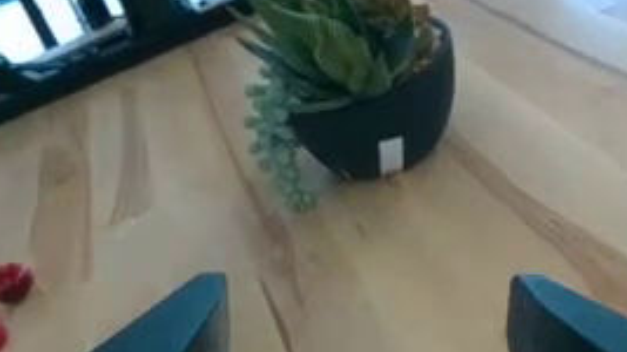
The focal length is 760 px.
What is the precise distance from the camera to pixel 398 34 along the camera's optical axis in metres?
0.365

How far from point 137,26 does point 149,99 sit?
0.116 meters

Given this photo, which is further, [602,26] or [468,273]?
[602,26]

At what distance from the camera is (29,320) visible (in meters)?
0.417

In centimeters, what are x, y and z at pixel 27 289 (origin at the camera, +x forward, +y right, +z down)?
(43.8, -16.5, 6.5)

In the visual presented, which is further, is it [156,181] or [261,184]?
[156,181]

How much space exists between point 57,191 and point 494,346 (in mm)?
364

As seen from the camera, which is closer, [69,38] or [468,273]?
[468,273]

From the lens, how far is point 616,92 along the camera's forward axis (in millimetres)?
408

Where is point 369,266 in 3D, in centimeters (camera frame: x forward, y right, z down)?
(35.6, 2.6, 4.2)

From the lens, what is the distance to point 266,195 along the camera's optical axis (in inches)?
17.35

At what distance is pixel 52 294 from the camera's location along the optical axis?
1.416 feet

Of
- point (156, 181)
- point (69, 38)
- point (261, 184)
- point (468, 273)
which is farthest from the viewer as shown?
point (69, 38)

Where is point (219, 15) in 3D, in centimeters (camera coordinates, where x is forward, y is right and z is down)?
(72.1, -8.8, -15.2)

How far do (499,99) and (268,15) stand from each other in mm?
154

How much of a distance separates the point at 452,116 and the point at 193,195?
16.4cm

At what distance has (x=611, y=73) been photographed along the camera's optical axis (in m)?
0.425

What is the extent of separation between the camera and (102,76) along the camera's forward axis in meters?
0.720

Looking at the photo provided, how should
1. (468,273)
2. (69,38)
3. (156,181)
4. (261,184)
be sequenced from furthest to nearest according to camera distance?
1. (69,38)
2. (156,181)
3. (261,184)
4. (468,273)

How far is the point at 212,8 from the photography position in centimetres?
71.6

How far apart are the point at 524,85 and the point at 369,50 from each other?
127mm

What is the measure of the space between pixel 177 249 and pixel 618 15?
0.310 metres

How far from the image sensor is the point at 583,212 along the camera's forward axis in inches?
13.31
